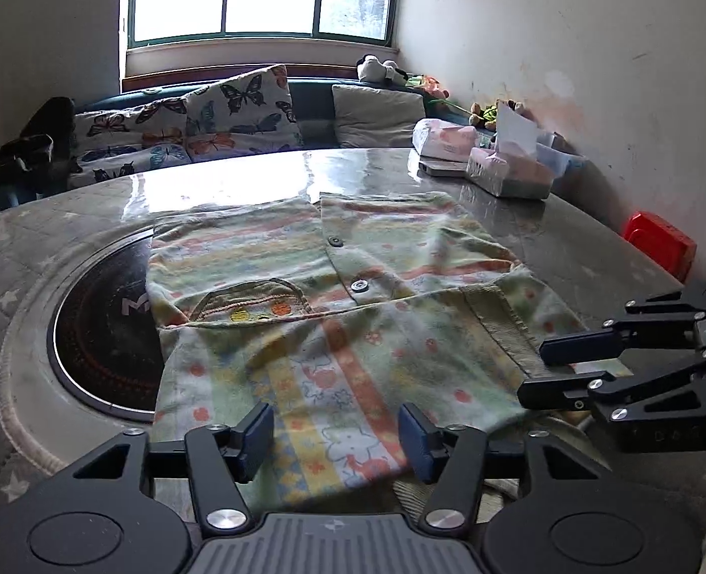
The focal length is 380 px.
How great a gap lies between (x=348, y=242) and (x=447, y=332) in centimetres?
14.7

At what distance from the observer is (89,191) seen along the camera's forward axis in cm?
42.6

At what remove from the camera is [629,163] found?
136.9cm

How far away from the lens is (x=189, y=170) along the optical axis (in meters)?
0.493

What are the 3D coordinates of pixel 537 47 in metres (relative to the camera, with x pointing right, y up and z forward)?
(1.056, 1.393, 1.625)

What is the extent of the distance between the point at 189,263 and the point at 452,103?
8.402 feet

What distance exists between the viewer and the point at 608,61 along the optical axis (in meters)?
1.277

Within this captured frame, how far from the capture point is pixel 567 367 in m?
0.219

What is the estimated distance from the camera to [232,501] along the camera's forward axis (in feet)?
0.203

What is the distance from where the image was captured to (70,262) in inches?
10.91

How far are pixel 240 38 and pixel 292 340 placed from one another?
8.946 feet

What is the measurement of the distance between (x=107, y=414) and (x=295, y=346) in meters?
0.115

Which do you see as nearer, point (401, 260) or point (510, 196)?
point (401, 260)

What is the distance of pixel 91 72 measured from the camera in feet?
4.412

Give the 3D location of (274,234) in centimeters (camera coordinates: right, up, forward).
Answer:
(-7.3, 5.0, 34.3)

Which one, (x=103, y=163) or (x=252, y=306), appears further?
(x=103, y=163)

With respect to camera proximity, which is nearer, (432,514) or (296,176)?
(432,514)

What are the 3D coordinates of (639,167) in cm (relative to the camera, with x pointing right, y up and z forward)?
(136.6, 60.4, 132.6)

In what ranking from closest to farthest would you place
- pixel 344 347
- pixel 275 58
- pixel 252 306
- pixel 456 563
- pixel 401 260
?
pixel 456 563 < pixel 344 347 < pixel 252 306 < pixel 401 260 < pixel 275 58

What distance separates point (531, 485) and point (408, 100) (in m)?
2.332

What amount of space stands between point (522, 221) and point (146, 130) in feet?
5.562

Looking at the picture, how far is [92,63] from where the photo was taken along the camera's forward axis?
4.319ft

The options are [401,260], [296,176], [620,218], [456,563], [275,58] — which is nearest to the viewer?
[456,563]
